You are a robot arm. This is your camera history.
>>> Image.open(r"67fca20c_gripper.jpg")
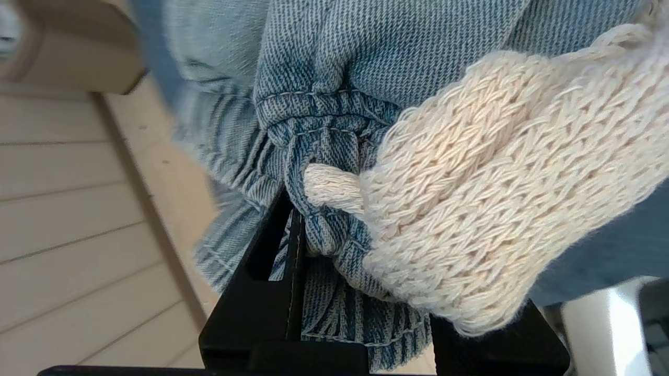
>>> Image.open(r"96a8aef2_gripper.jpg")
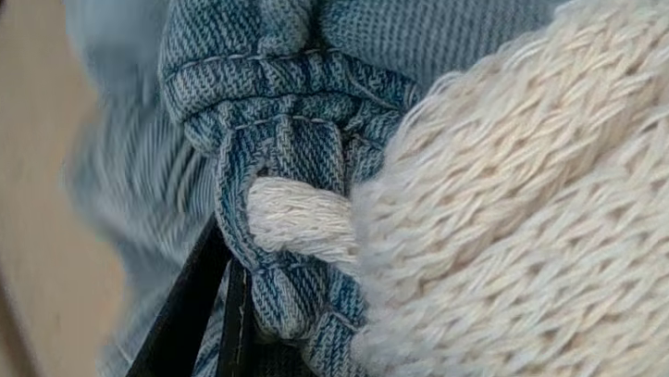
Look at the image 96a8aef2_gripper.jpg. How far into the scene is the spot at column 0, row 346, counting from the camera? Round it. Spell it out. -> One hundred ten centimetres
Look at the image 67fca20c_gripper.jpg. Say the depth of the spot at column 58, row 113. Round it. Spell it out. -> One hundred centimetres
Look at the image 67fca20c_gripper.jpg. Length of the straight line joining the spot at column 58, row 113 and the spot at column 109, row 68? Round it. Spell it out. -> Twenty-one centimetres
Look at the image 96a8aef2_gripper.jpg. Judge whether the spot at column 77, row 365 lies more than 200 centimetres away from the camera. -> No
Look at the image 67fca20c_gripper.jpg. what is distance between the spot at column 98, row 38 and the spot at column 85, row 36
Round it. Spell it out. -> Three centimetres
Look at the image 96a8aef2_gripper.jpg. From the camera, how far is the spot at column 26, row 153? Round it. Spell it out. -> One hundred eleven centimetres
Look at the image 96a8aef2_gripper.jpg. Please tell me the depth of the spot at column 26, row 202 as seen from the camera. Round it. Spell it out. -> One hundred twelve centimetres
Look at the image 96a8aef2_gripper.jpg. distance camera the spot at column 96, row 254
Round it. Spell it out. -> One hundred nine centimetres
